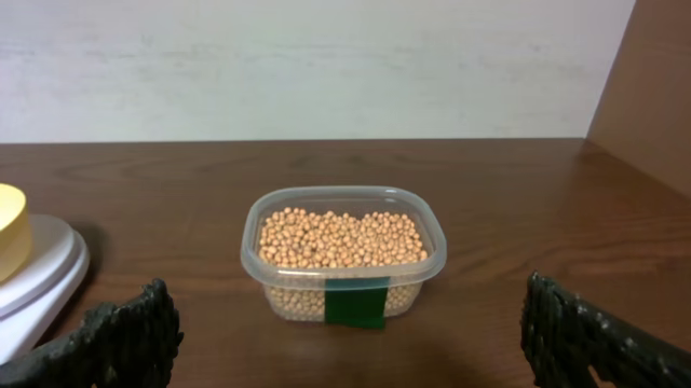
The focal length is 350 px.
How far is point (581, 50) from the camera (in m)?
0.58
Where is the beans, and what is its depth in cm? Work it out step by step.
Pixel: (341, 237)
Opposite edges: (259, 238), (421, 238)
Apparent size = 421 - 259 = 162 px
Actual size ~ 13.9 cm
Depth = focal length * actual size / apparent size = 350 * 13.9 / 162 = 30.0 cm
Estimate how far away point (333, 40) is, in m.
0.53
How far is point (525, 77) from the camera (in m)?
0.59
